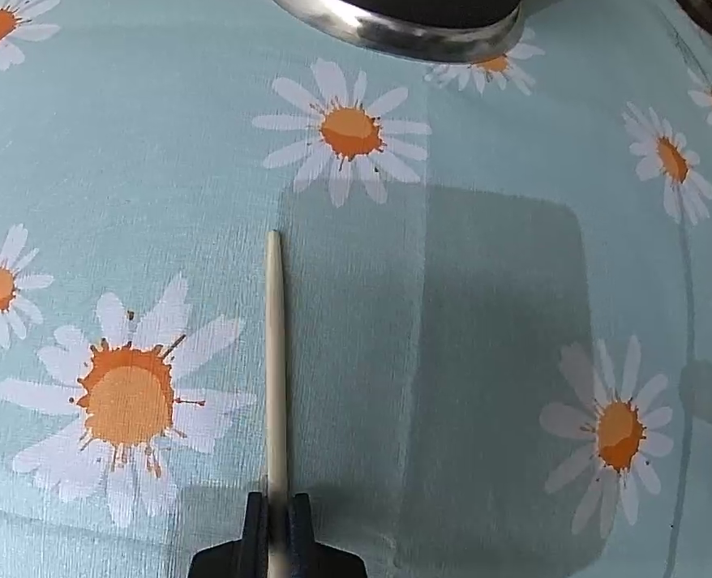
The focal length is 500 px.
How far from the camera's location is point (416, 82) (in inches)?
6.61

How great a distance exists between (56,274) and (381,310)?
92 millimetres

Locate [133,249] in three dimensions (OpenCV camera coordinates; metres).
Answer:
(-0.061, -0.013, 0.129)

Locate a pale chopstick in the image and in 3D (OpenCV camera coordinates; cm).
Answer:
(276,361), at (-2.1, 1.9, 12.8)

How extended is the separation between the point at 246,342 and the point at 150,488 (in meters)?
0.046

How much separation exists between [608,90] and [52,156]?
0.223 metres

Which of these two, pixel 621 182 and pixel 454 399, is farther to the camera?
pixel 621 182

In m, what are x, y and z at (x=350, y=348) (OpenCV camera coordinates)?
(-0.001, 0.016, 0.135)

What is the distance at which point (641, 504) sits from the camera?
0.475 feet

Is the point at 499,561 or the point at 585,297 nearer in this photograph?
the point at 499,561

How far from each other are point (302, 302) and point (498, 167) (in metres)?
0.084

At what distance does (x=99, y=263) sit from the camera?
126 millimetres

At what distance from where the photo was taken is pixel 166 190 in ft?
0.446

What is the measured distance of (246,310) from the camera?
131 mm

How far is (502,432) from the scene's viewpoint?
0.455ft

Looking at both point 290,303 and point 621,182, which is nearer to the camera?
point 290,303

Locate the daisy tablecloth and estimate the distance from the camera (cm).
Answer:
[84,126], 13.6 cm

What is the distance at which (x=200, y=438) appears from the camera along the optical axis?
11.9cm

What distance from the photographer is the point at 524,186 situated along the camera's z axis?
0.165 metres
